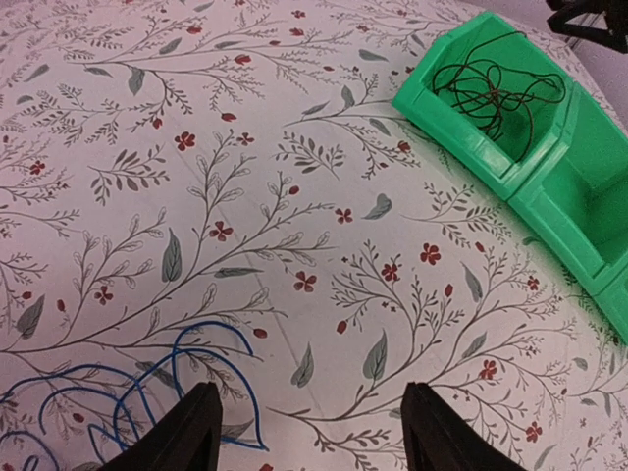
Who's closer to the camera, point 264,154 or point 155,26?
point 264,154
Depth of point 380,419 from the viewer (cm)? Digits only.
17.9
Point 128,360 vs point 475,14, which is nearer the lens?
point 128,360
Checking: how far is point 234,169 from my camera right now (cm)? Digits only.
22.9
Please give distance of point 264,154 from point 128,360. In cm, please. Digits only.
16.7
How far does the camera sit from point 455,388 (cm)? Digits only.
19.3
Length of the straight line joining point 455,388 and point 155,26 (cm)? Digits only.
42.2
